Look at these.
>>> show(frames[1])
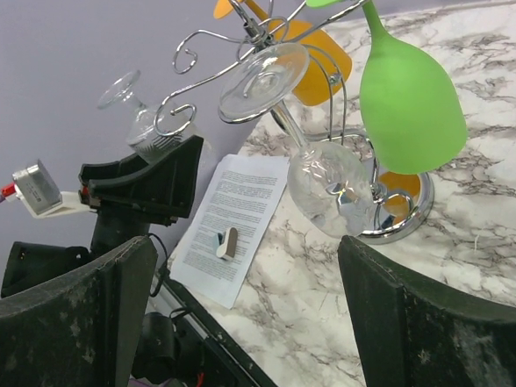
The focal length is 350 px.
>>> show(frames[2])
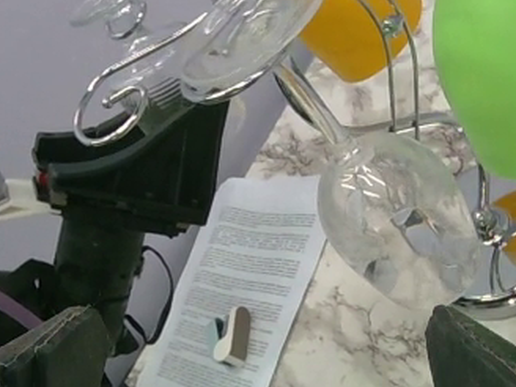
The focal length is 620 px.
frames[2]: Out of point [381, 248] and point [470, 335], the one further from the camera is point [381, 248].
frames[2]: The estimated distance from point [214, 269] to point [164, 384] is 14.8cm.
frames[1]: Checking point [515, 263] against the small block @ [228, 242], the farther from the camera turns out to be the small block @ [228, 242].
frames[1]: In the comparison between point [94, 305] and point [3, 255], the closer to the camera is point [94, 305].
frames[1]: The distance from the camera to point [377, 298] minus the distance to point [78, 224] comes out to -58.3cm.
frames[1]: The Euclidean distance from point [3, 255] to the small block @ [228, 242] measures 40.9cm.
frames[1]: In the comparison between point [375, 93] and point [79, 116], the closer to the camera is point [375, 93].
